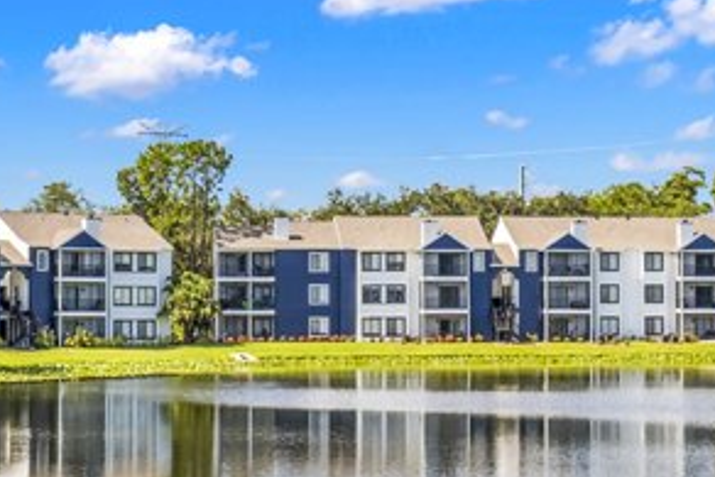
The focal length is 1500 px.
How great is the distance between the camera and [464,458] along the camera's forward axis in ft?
128

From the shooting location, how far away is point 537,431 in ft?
152

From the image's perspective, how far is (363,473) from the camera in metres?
35.8

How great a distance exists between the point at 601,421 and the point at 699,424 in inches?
126

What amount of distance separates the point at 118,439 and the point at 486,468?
12477 millimetres

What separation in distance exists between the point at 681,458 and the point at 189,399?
2628 centimetres

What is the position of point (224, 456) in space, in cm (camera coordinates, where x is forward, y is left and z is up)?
(3929, 351, -574)

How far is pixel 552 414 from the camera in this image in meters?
52.8

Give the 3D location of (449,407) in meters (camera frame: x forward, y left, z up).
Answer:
(56.83, -3.48, -6.42)

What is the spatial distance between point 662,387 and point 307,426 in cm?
2602

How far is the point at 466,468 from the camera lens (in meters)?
36.8

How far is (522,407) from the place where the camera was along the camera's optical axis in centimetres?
5616

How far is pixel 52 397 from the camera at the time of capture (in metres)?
61.4

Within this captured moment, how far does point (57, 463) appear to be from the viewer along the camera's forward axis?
124 ft

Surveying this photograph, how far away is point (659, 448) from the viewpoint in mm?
41195

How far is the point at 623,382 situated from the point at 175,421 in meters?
30.3

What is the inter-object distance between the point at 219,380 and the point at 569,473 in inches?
1629

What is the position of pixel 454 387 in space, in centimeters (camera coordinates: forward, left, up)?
(6963, -449, -695)
